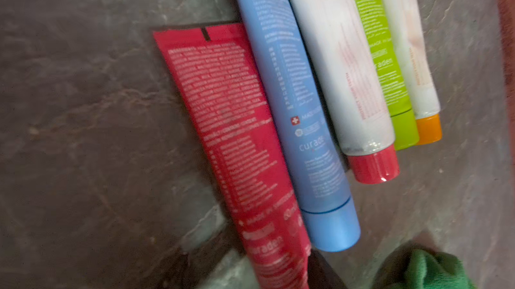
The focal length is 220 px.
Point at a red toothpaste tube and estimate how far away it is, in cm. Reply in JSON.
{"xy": [231, 135], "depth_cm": 9.4}
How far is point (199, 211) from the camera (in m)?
0.10
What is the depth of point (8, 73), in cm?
7.1
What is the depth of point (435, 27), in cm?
23.0
